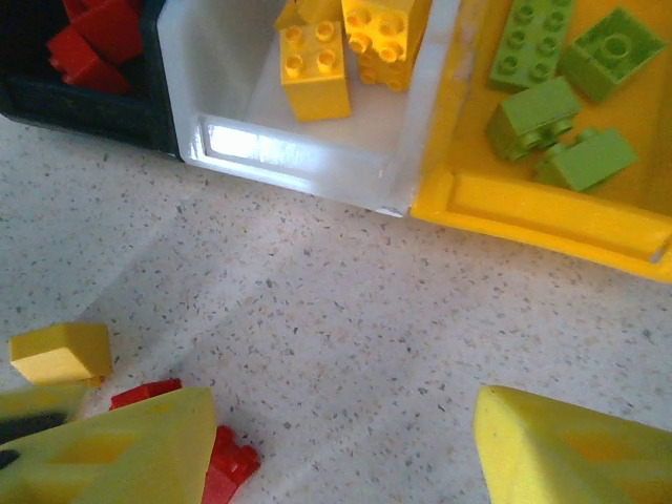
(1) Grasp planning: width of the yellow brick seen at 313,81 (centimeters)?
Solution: 3 cm
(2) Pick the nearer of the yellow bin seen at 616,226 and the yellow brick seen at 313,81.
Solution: the yellow bin
